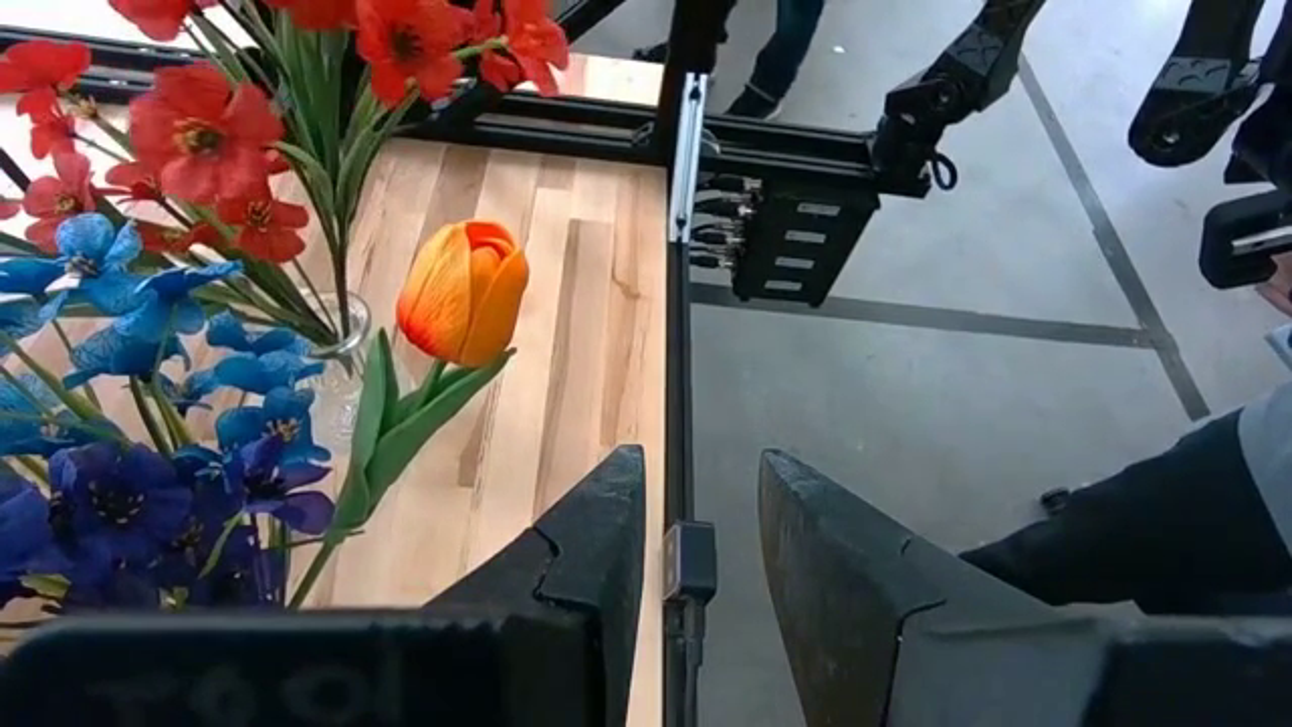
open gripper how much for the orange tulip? Width-wise, the orange tulip comes in at 1.2 inches.
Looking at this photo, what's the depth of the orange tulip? The orange tulip is at a depth of 7.1 inches.
